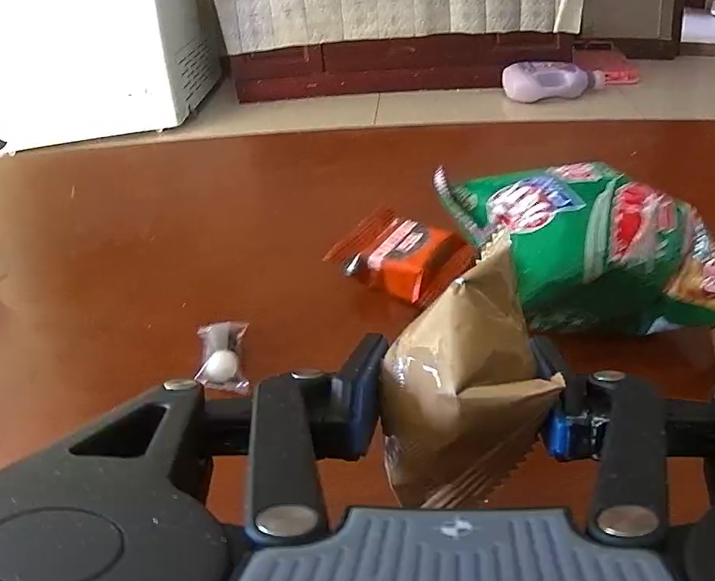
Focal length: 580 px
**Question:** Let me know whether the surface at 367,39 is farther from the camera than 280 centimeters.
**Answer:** No

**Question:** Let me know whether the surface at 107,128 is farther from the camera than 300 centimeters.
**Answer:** No

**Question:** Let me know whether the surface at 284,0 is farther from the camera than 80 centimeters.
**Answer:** Yes

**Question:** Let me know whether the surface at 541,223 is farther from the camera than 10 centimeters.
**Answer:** Yes

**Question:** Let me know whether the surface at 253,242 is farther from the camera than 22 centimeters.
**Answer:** Yes

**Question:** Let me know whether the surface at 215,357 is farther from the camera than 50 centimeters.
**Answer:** No

